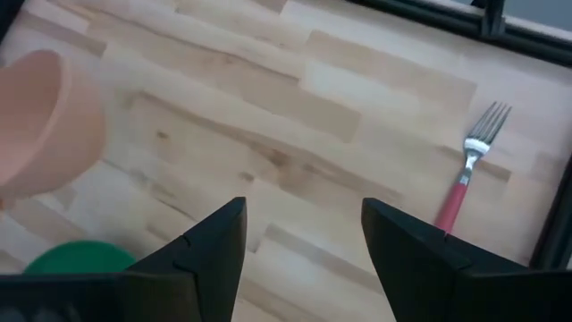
sensor-to-plate at x=72, y=255 distance (centimeters) = 38.7
closer to camera (the spot at pixel x=471, y=218 vs the spot at pixel x=425, y=247) = spot at pixel x=425, y=247
camera-to-fork at x=465, y=170 distance (centimeters) = 34.4
camera depth of the spot at pixel x=370, y=141 (centimeters) = 37.1
depth to the spot at pixel x=500, y=25 (centimeters) = 33.4
